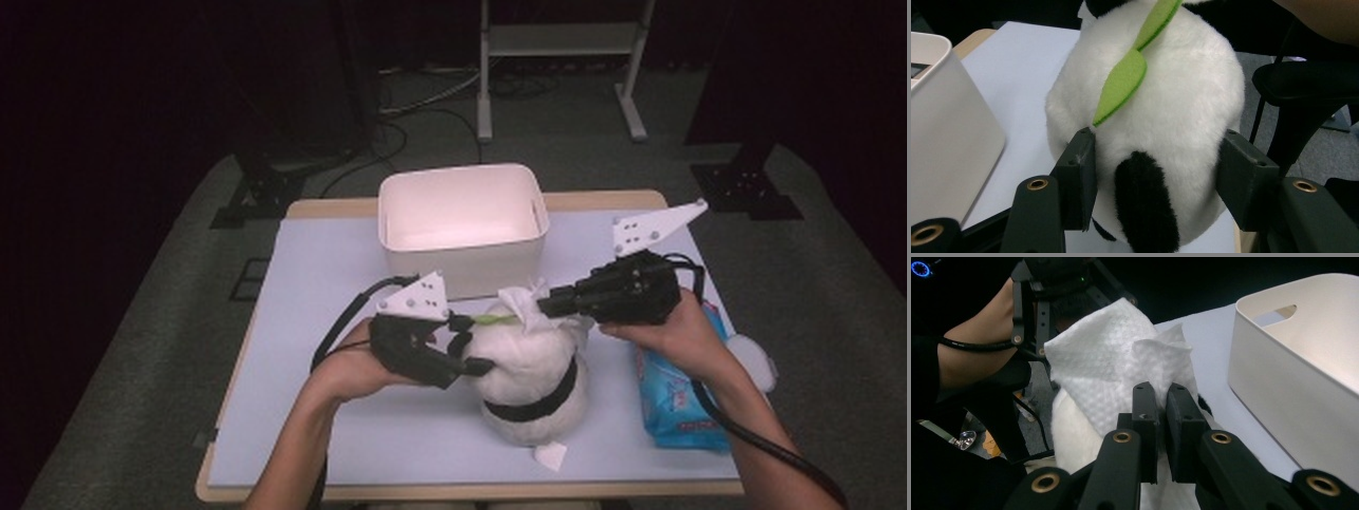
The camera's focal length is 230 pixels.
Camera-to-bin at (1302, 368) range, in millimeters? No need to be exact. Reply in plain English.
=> The bin at (1302, 368) sits about 222 mm away.
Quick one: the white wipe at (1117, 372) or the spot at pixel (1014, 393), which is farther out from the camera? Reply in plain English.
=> It's the spot at pixel (1014, 393).
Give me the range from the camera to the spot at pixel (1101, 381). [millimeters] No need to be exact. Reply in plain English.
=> Maybe 122 mm.
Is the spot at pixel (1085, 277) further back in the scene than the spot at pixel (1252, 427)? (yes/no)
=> no
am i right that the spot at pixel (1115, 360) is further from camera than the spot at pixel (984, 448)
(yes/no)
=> no
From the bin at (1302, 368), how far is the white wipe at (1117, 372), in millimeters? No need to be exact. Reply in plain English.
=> 202 mm
